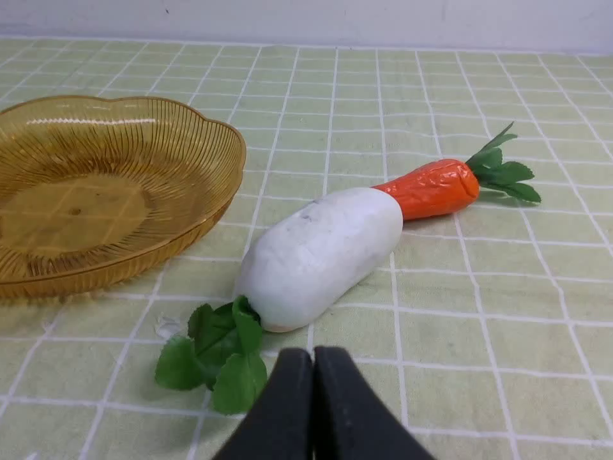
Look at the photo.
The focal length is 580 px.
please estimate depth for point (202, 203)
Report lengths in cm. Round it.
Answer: 42cm
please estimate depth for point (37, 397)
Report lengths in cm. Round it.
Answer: 28cm
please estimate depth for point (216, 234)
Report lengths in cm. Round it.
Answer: 40cm
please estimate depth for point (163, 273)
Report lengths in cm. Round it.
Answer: 36cm
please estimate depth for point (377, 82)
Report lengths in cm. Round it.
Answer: 64cm
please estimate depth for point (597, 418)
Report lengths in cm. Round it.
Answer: 28cm
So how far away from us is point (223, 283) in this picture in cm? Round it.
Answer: 36cm
